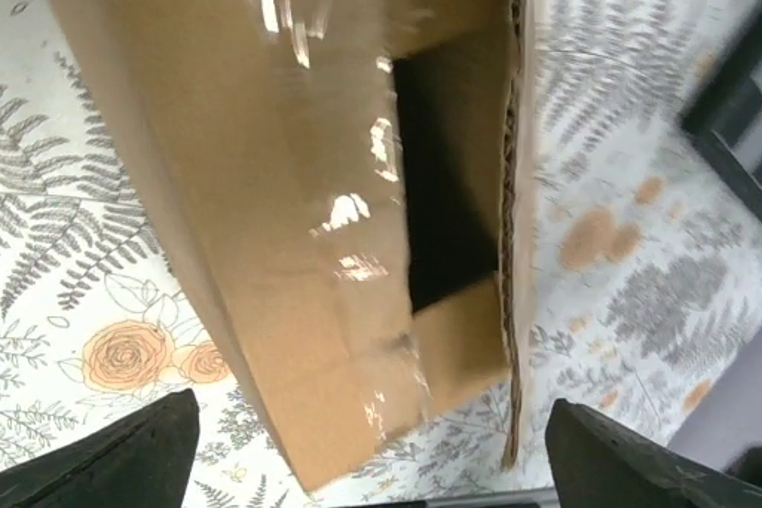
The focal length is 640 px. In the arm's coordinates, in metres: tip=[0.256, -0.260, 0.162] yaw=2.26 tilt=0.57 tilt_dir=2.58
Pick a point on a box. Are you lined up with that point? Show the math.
Box: pixel (312, 95)
Spot straight below the gripper: (309, 336)
Error right in the picture ≈ 0.004 m
Error up in the picture ≈ 0.064 m
Picture right, in the arm's axes = (cos(yaw), sin(yaw)) = (cos(2.26), sin(2.26)) = (-0.636, 0.772)
Picture up, in the arm's axes = (-sin(yaw), cos(yaw)) = (-0.772, -0.636)
Move = error right × picture right + error up × picture up = 0.004 × (-0.636, 0.772) + 0.064 × (-0.772, -0.636) = (-0.052, -0.038) m
Target = tip + move = (0.256, -0.260) + (-0.052, -0.038) = (0.204, -0.298) m
Distance to move = √((-0.052)² + (-0.038)²) = 0.064 m
Lined up (within 0.02 m)? 0.064 ≥ 0.02, so no
